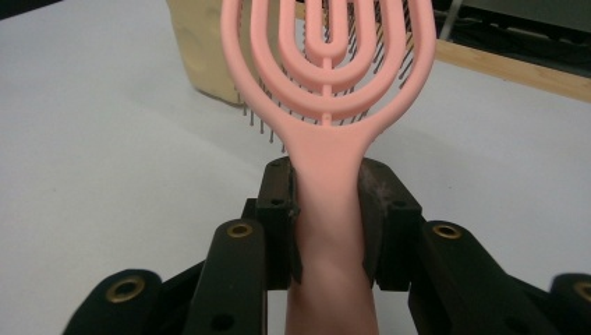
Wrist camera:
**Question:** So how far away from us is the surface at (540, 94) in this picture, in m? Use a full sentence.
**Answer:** The z-distance from the camera to the surface at (540, 94) is 0.309 m.

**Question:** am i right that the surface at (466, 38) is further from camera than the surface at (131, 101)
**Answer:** Yes

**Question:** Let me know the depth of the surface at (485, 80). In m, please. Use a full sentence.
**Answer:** From where the picture was taken, the surface at (485, 80) is about 0.326 m away.

